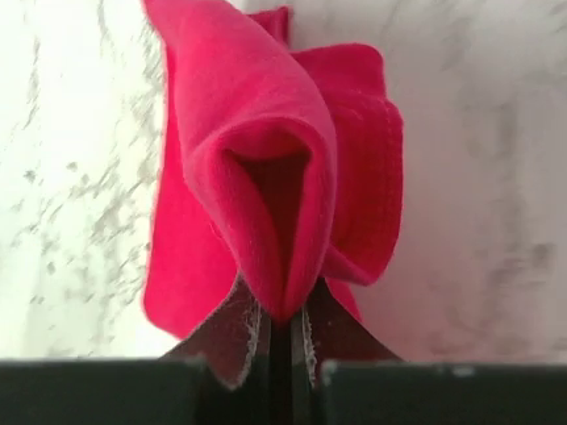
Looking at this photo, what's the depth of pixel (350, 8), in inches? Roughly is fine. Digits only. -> 11
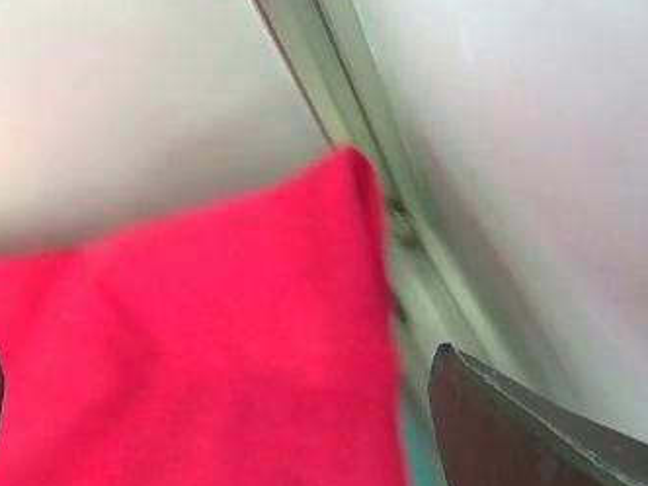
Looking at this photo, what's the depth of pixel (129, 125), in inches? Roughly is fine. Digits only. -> 12
